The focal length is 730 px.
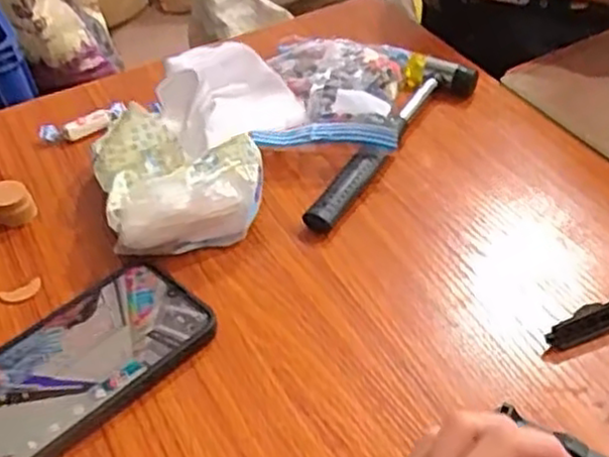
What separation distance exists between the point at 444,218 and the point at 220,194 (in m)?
0.162

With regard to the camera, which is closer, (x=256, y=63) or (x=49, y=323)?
(x=49, y=323)

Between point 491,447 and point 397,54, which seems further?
point 397,54

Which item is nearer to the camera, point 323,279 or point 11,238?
point 323,279

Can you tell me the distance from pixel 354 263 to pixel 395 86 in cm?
19.7

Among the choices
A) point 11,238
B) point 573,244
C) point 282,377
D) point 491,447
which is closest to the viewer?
point 491,447

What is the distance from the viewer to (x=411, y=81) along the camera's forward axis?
639 millimetres

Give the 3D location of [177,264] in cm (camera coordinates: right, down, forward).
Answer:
(-8.4, 2.4, 51.2)

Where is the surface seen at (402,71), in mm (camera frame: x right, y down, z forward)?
(88, -140, 638)

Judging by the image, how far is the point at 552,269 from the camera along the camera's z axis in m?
0.469

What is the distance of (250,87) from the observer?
533 mm

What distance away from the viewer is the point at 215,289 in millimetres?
495

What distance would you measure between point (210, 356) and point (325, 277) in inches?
3.55

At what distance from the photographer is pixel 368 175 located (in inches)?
21.59

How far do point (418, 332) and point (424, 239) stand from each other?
87mm

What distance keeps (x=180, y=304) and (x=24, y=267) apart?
128 mm

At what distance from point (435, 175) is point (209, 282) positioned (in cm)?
19.2

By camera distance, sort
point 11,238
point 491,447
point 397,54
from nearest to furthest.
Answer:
1. point 491,447
2. point 11,238
3. point 397,54

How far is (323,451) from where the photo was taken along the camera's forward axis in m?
0.399

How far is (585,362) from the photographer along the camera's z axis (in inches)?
16.43

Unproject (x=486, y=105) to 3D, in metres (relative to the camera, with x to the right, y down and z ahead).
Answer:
(0.156, -0.106, 0.609)

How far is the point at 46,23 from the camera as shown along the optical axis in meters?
1.756

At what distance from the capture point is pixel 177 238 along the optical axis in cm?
50.4
